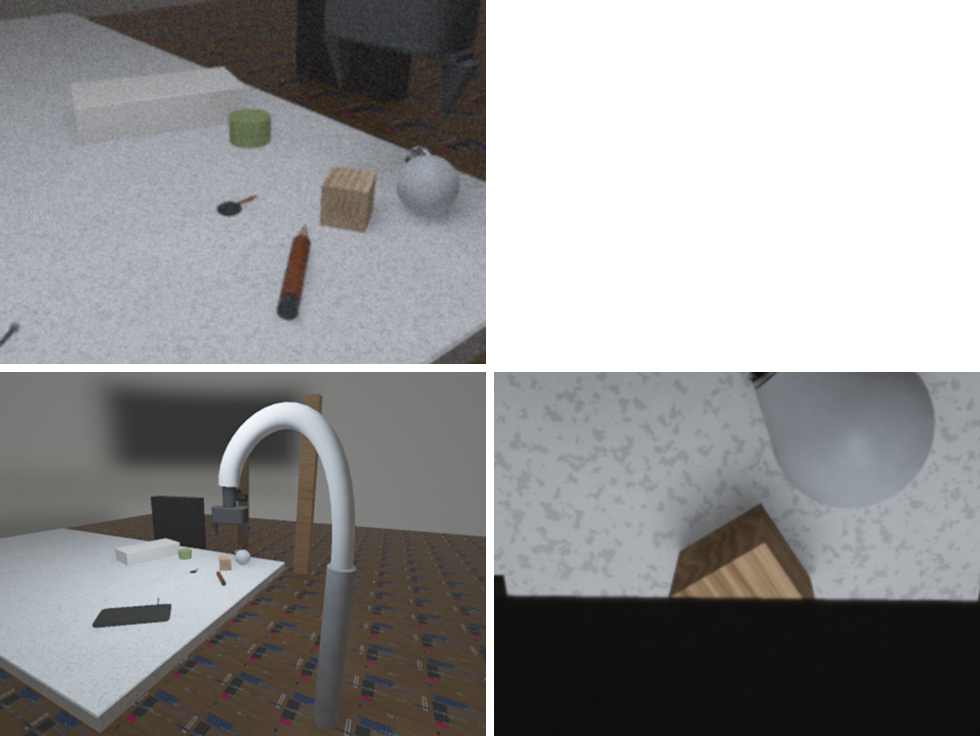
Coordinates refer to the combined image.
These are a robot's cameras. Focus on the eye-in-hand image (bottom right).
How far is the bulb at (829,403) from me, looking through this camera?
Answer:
Approximately 16.4cm.
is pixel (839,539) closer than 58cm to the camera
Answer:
yep
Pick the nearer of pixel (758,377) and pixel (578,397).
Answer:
Pretty sure it's pixel (758,377).
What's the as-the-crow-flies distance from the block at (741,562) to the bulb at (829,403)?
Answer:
It comes to 6.1cm.
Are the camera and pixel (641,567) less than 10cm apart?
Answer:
nope
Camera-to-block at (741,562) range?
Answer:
Maybe 19.5cm.
